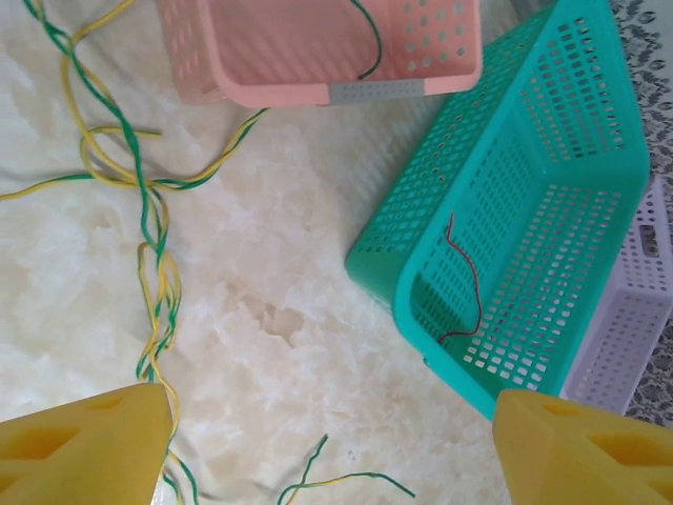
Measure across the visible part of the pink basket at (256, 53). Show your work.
True size ≈ 21.3 cm
Edge pixels: (169, 53), (481, 53)
Apparent size = 481 − 169 = 312 px
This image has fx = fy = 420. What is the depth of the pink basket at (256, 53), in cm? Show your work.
Distance = focal length × true size ÷ apparent size = 420 × 21.3 ÷ 312 = 28.7 cm
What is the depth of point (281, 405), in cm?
33.5
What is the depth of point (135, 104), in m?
0.246
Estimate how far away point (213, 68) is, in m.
0.189
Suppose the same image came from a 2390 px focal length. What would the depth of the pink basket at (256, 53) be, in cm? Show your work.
Distance = focal length × true size ÷ apparent size = 2390 × 21.3 ÷ 312 = 163.2 cm
